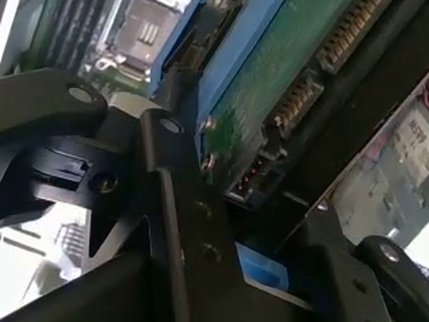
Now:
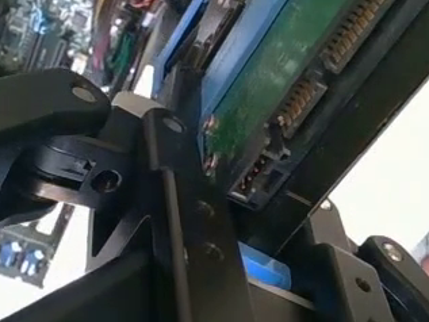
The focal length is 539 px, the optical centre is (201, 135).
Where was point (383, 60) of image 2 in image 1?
moved
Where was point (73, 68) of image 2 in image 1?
hidden
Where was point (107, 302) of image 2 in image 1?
on the gripper
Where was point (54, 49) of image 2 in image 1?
hidden
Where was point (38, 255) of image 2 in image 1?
out of view
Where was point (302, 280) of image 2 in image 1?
on the gripper
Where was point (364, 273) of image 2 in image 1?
on the gripper
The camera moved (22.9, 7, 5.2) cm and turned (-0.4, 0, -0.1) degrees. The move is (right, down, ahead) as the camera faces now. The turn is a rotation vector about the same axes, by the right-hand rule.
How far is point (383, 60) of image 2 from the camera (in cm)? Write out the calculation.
In image 1: it moved, so can't triangulate
Estimated depth ≈ 9.7 cm
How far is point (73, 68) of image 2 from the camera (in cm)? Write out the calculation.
In image 1: hidden, so can't triangulate
Estimated depth ≈ 47.5 cm
